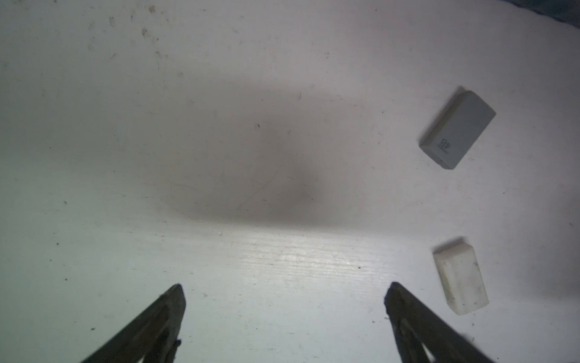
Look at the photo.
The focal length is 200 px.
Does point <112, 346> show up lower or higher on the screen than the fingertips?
lower

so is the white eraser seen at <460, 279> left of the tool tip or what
no

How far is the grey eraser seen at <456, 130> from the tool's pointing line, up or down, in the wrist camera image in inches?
up: 2.1

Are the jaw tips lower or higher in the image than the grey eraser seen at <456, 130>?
lower

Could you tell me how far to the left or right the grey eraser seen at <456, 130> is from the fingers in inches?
right: 4.4

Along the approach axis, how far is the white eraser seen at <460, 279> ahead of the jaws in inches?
1.5

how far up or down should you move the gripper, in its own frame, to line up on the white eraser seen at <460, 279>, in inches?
down: 1.5

